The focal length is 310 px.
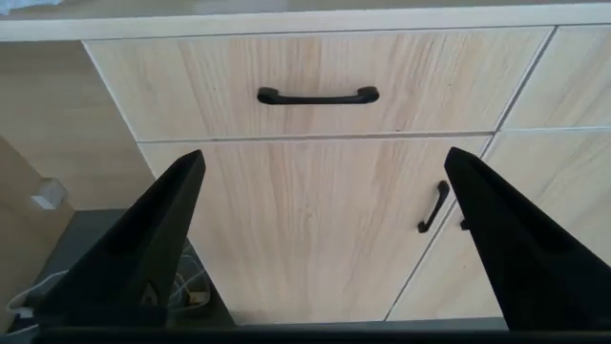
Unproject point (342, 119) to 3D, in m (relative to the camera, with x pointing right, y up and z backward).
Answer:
(0.050, 0.067, -0.407)

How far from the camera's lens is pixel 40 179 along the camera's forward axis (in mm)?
1169

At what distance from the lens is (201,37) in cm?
30.3

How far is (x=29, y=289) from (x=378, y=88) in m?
1.417

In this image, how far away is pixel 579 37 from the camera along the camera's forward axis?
35.1 cm

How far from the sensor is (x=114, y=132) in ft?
3.399

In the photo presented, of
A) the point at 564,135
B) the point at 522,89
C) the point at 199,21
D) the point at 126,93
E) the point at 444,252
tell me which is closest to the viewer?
the point at 199,21

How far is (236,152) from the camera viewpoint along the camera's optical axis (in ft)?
1.431

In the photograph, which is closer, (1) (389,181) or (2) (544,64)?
(2) (544,64)

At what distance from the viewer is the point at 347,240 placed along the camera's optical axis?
0.699m

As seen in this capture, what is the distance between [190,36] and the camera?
30.1 cm

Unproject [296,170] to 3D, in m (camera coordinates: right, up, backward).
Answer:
(-0.011, 0.001, -0.483)

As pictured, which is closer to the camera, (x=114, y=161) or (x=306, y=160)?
(x=306, y=160)

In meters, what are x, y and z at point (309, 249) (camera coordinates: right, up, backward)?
(0.014, -0.182, -0.723)

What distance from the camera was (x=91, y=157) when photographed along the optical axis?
3.690 feet

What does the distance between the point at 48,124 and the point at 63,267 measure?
0.538 m

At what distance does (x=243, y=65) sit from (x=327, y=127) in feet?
0.456

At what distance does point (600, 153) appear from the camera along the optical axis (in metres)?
0.549

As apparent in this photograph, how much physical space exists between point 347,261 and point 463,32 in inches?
23.90

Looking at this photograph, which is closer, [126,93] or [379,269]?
[126,93]

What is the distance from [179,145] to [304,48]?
211mm

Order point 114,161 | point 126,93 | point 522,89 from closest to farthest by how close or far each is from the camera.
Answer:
point 126,93 < point 522,89 < point 114,161

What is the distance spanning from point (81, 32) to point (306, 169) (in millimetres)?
314
